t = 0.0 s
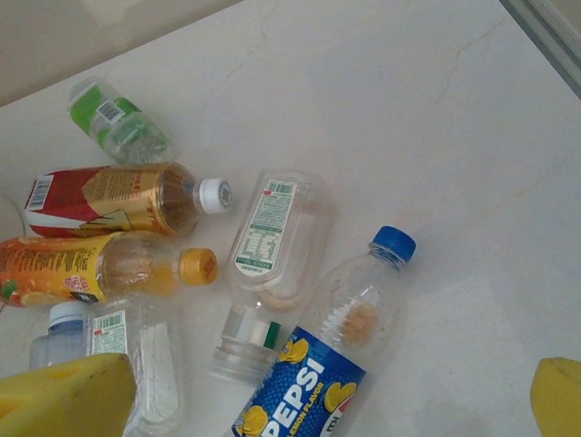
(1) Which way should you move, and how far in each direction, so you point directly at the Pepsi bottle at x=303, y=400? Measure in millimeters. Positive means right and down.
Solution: -16, +126
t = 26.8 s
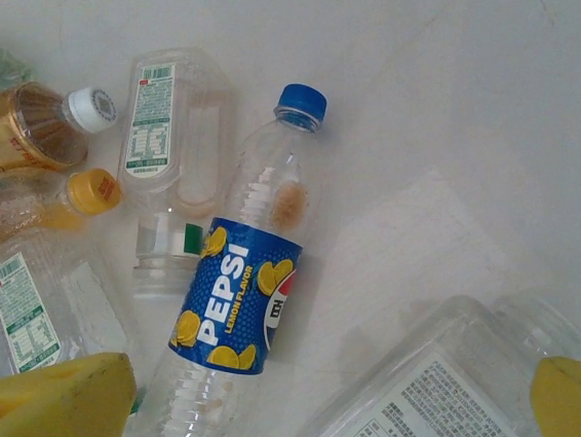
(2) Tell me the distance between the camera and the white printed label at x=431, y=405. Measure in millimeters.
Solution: 187
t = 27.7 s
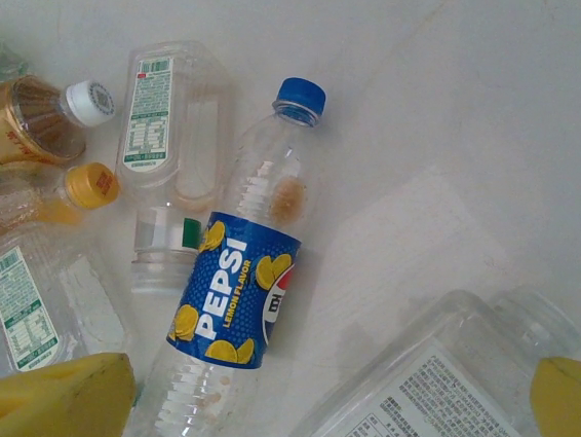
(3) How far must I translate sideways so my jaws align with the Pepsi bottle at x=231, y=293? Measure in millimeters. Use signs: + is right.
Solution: -52
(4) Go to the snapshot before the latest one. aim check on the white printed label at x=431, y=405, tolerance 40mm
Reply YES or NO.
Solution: NO
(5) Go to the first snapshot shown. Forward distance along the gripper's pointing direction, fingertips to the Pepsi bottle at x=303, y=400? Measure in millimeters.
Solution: 100
